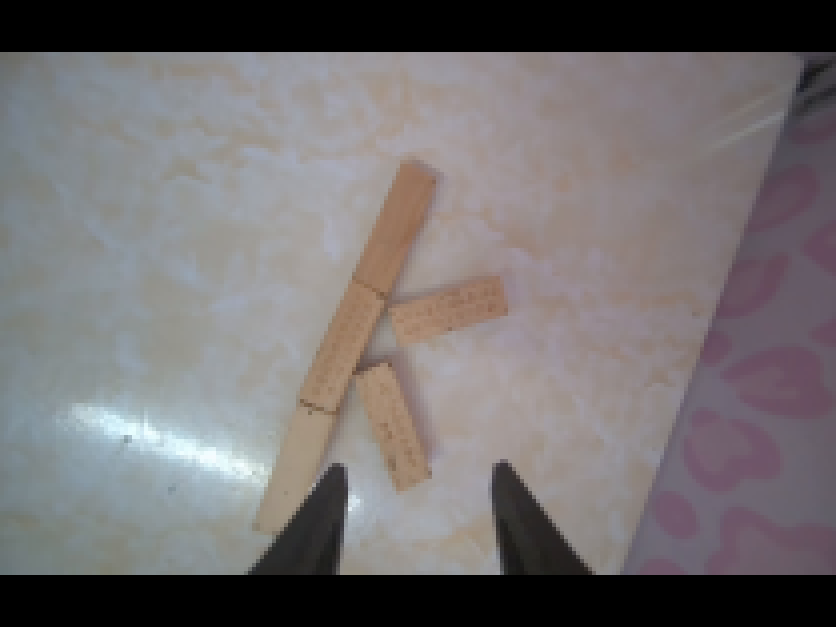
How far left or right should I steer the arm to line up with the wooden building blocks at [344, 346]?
left 0.044 metres

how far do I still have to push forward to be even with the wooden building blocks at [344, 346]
0.090 metres

